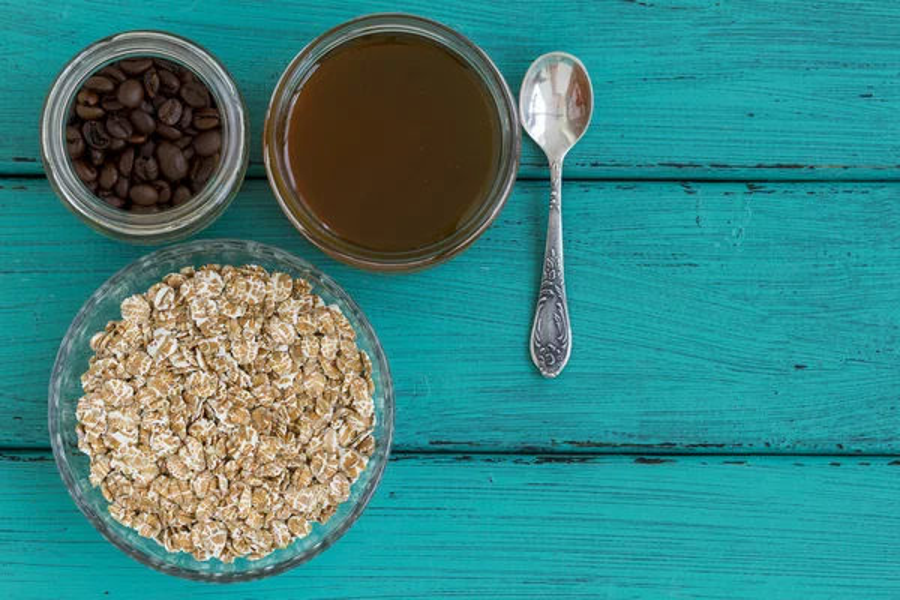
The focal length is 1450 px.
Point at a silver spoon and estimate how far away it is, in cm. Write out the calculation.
Position in the image: (555, 137)
Edges: (549, 374), (558, 53)
Size in the image = √((558 − 549)² + (374 − 53)²) = 321 px
True size ≈ 14.0 cm
Distance from the camera = focal length × true size / size in the image = 1450 × 14.0 / 321 = 63.2 cm
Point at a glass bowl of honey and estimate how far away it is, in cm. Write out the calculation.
Position in the image: (392, 143)
Edges: (332, 29), (449, 257)
Size in the image = √((449 − 332)² + (257 − 29)²) = 256 px
True size ≈ 10.5 cm
Distance from the camera = focal length × true size / size in the image = 1450 × 10.5 / 256 = 59.5 cm
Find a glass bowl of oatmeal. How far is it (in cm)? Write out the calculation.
Position in the image: (150, 483)
Edges: (75, 318), (330, 543)
Size in the image = √((330 − 75)² + (543 − 318)²) = 340 px
True size ≈ 14.3 cm
Distance from the camera = focal length × true size / size in the image = 1450 × 14.3 / 340 = 61.0 cm
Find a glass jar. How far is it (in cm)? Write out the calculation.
Position in the image: (308, 215)
Edges: (263, 143), (521, 140)
Size in the image = √((521 − 263)² + (143 − 140)²) = 258 px
True size ≈ 10.6 cm
Distance from the camera = focal length × true size / size in the image = 1450 × 10.6 / 258 = 59.6 cm
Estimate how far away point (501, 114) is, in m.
0.604
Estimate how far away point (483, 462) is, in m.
0.641
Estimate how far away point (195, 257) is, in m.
0.614
